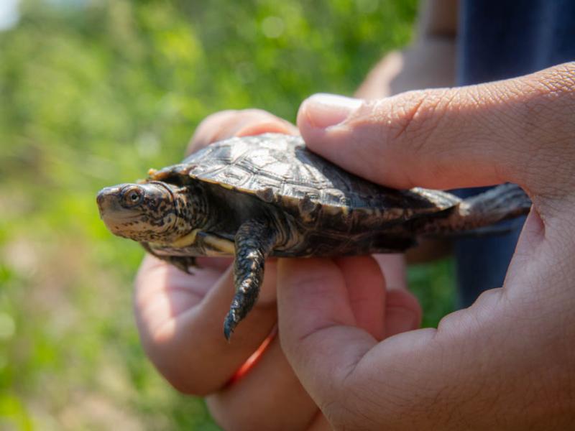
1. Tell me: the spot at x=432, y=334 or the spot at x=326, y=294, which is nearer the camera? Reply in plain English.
Going with the spot at x=432, y=334.
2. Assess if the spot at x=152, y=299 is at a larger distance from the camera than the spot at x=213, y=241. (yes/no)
Yes.
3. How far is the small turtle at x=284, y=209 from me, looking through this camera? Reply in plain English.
Depth: 15.9 centimetres.
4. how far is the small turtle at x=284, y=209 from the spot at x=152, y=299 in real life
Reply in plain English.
Around 6.3 centimetres.
